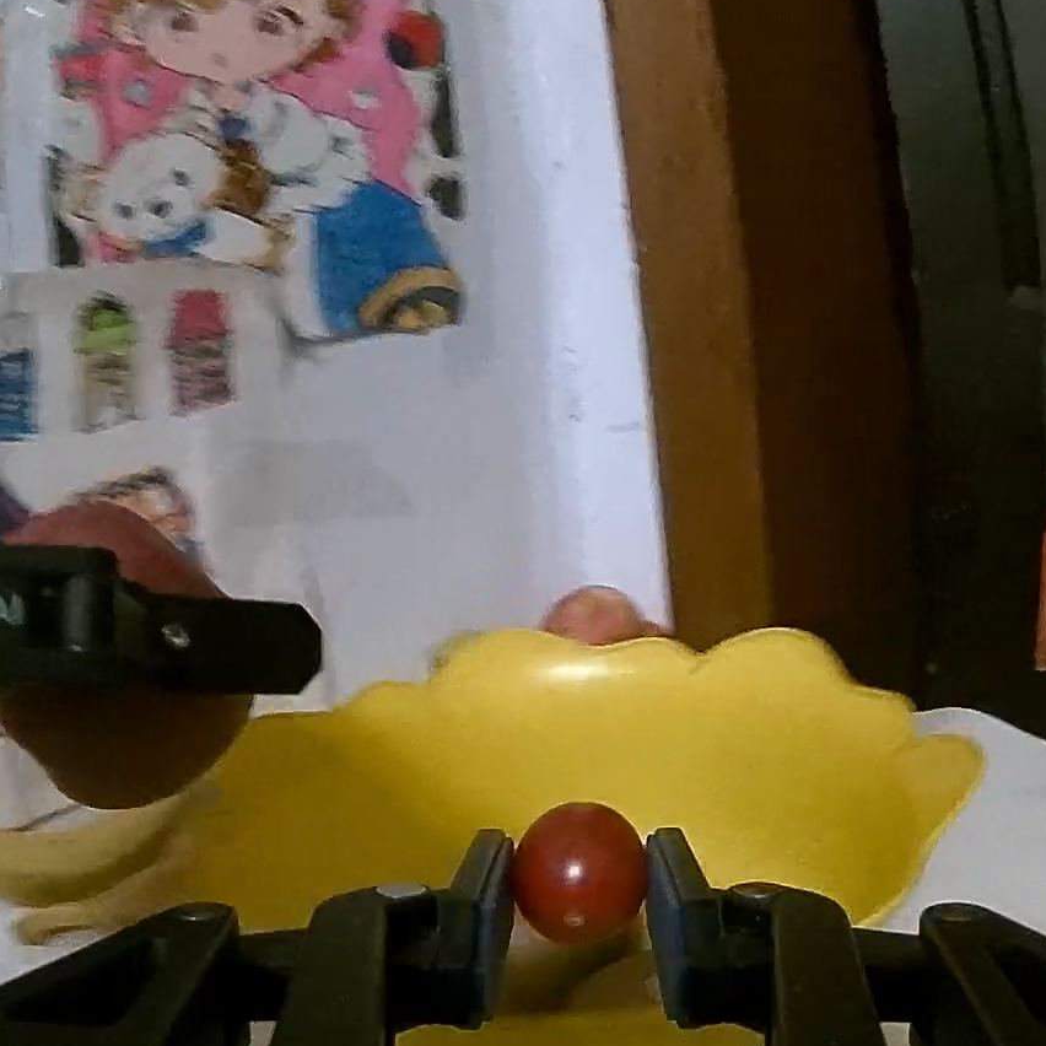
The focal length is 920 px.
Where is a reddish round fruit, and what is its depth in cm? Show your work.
Pixel: (578, 874)
Endpoints: (578, 803), (578, 943)
Size in the image = 943 - 803 = 140 px
Actual size: about 2.0 cm
Distance = focal length * actual size / size in the image = 920 * 2.0 / 140 = 13.1 cm
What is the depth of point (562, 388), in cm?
60.7
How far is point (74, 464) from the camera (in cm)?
38.3
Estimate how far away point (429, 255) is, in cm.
51.2
